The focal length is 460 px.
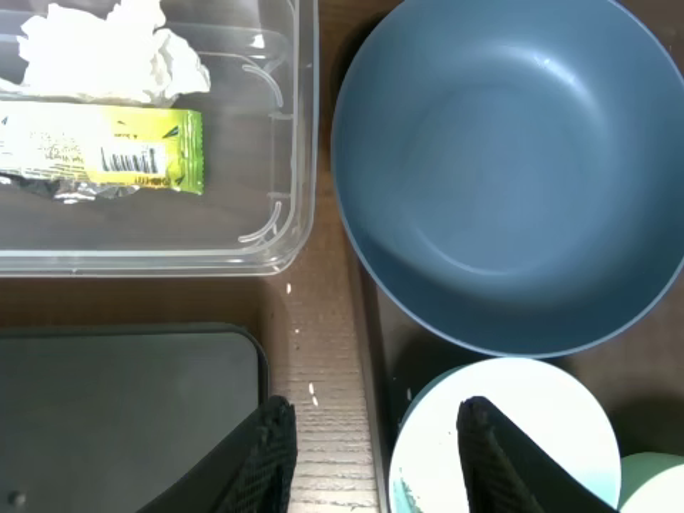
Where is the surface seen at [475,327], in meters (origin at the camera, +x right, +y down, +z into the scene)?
(0.071, 0.037, 0.240)

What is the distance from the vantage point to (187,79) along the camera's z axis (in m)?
0.238

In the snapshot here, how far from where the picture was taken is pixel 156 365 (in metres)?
0.261

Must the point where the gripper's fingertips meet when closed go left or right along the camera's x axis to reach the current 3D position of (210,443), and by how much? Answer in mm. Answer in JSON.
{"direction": "left", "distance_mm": 78}

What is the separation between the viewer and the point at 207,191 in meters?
0.269

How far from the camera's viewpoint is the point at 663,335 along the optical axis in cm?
28.1

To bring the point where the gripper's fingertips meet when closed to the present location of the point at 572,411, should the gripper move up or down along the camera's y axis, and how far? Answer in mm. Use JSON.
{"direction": "down", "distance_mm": 48}

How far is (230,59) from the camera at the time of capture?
27.5 cm

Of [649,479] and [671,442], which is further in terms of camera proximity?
[671,442]

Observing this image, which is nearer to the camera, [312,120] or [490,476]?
[490,476]

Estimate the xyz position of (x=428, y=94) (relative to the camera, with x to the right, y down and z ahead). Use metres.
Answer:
(0.052, -0.097, 0.274)

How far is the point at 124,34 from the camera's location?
0.742 ft

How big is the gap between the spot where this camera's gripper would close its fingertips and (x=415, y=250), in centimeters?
18.3

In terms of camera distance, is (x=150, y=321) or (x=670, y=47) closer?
(x=150, y=321)

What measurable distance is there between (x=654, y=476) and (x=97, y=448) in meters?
0.291

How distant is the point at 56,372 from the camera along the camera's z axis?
25.7 cm

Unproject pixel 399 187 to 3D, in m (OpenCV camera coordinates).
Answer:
(0.035, -0.041, 0.275)

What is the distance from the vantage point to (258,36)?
0.276 metres

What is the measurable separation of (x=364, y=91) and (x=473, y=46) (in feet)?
0.266

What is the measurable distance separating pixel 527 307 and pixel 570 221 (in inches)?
2.48

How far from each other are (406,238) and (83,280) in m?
0.181

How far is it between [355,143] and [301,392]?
0.143 metres

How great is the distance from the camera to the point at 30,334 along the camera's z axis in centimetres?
25.6

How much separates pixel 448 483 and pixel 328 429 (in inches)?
2.96

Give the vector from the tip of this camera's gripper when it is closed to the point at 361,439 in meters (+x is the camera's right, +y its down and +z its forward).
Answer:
(0.006, 0.072, 0.172)

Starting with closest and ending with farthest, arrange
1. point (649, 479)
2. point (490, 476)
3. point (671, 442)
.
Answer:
point (490, 476) < point (649, 479) < point (671, 442)

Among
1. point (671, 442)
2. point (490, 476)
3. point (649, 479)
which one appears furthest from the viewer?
point (671, 442)
